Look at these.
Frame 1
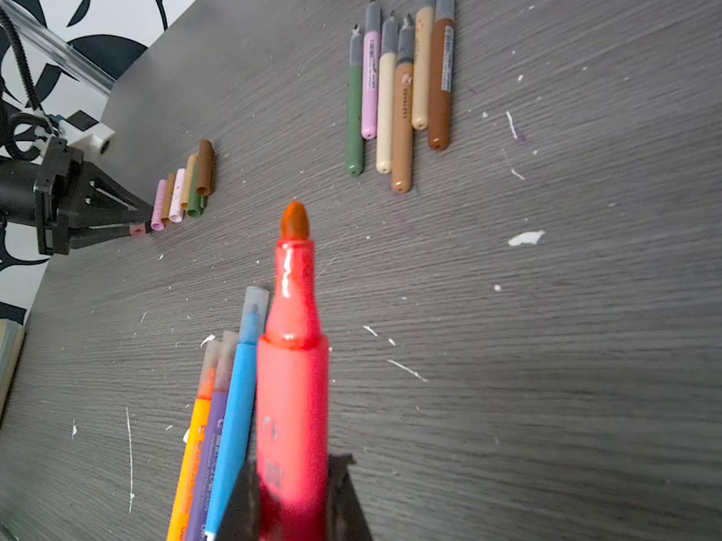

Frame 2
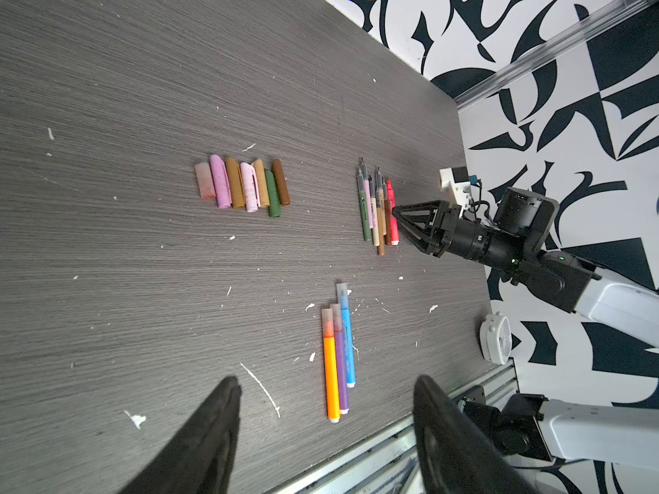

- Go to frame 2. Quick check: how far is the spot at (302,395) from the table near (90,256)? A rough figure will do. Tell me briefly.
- roughly 27 centimetres
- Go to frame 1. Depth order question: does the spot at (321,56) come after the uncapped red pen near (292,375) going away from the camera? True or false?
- True
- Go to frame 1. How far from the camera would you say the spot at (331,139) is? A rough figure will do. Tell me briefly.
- Somewhere near 27 centimetres.
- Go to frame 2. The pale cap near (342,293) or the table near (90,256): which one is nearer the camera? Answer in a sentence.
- The table is closer.
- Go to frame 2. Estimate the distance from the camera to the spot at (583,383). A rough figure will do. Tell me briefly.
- Close to 66 centimetres.
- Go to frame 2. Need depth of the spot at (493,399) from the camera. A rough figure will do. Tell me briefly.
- Estimated at 66 centimetres.
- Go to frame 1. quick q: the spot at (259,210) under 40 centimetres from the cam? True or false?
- True
